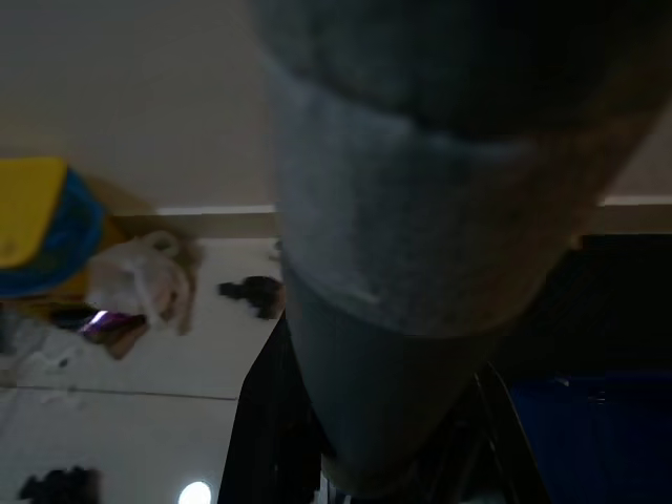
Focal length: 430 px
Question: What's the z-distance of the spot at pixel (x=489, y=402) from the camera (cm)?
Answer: 7.0 cm.

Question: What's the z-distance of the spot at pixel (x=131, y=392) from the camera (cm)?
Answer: 70.0 cm.

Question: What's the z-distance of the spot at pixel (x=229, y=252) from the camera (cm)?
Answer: 79.7 cm.

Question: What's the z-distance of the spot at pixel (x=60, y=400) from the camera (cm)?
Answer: 71.0 cm.

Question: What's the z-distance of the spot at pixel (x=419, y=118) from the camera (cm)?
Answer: 4.2 cm.

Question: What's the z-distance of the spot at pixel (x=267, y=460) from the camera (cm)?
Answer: 5.9 cm.

